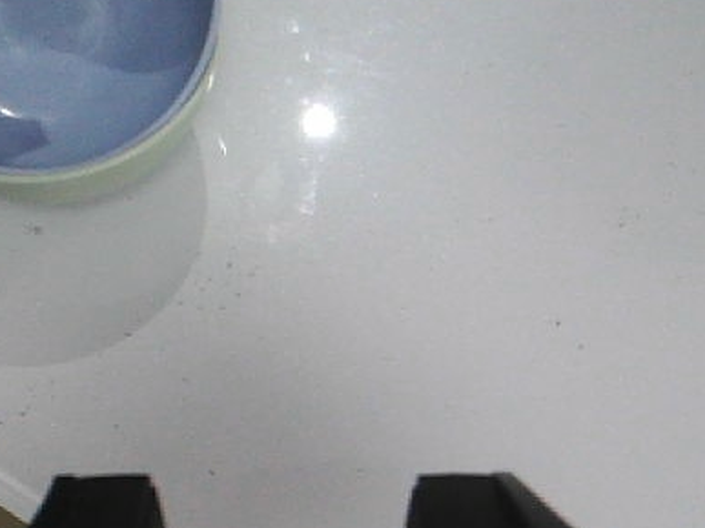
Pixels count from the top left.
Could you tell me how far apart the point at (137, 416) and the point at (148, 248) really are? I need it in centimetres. 6.9 cm.
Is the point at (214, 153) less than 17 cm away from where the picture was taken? No.
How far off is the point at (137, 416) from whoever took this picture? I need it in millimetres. 326 mm.
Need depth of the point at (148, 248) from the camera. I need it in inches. 13.9 in.
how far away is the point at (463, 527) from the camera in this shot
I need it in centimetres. 10.1 cm.
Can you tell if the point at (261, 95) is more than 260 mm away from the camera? Yes.
